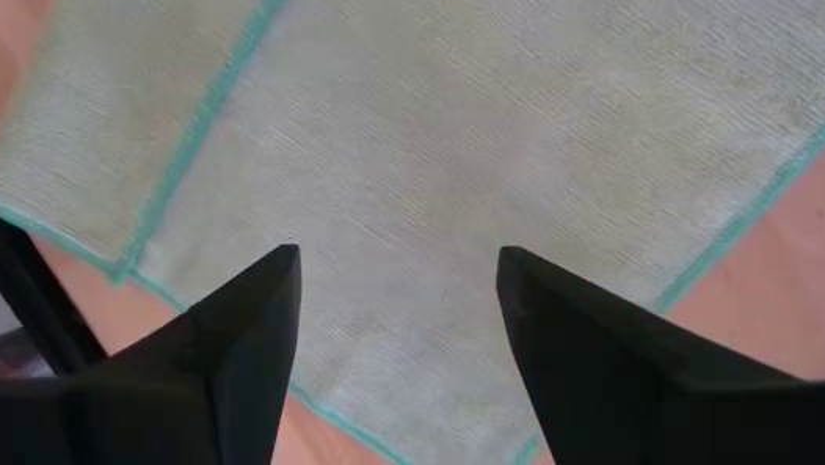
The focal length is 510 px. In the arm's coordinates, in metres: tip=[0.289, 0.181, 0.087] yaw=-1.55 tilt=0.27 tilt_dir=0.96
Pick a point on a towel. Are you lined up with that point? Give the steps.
Towel: pixel (549, 77)
Spot straight below the gripper: (441, 180)
Error right in the image: about 0.039 m
Error up in the image: about 0.040 m
Image right, in the arm's axes = (cos(yaw), sin(yaw)) = (cos(-1.55), sin(-1.55)) = (0.021, -1.000)
Image up, in the arm's axes = (-sin(yaw), cos(yaw)) = (1.000, 0.021)
Move = error right * image right + error up * image up = 0.039 * (0.021, -1.000) + 0.040 * (1.000, 0.021) = (0.041, -0.038) m
New position = tip + move = (0.289, 0.181) + (0.041, -0.038) = (0.330, 0.143) m
Length of the move = sqrt(0.041^2 + (-0.038)^2) = 0.056 m
Lined up (within 0.02 m)? 0.056 >= 0.02, so no
